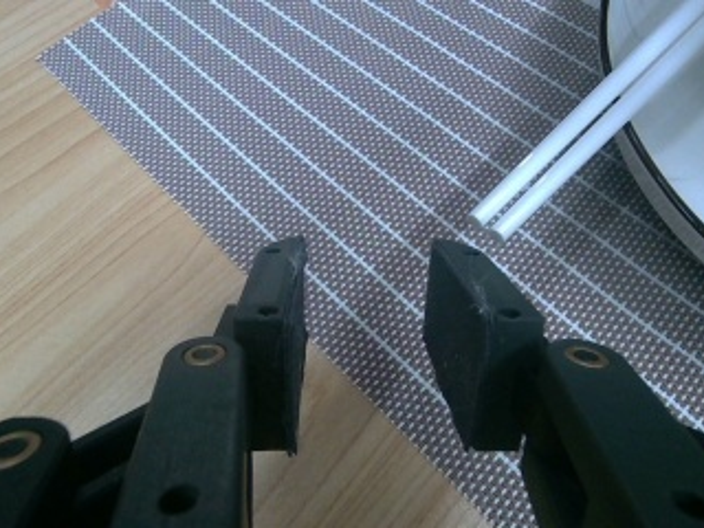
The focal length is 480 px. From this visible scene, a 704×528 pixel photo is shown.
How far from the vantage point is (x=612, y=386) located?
0.212 ft

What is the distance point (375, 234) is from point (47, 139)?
0.12 meters

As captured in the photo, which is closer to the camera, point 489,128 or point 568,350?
point 568,350

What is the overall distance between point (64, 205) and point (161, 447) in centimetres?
12.2

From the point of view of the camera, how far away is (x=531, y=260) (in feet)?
0.44

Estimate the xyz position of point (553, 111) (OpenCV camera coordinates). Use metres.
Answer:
(0.063, -0.048, 0.154)

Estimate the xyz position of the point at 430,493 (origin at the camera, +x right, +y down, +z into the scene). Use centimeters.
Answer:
(1.8, 5.3, 11.2)

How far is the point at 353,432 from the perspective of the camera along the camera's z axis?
0.12 m

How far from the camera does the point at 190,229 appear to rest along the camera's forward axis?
0.14 metres

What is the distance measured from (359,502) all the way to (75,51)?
0.595 ft

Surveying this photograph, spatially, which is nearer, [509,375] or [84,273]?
[509,375]

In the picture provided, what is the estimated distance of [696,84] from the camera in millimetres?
138

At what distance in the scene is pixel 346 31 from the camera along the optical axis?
170 millimetres

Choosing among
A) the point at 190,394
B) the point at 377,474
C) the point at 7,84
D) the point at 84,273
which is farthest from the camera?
the point at 7,84

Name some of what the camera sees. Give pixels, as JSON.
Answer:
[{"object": "white chopsticks", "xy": [584, 137]}]

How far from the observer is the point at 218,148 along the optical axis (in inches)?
5.98

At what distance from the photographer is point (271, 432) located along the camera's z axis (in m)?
0.08

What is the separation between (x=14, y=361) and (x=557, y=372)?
0.14 metres
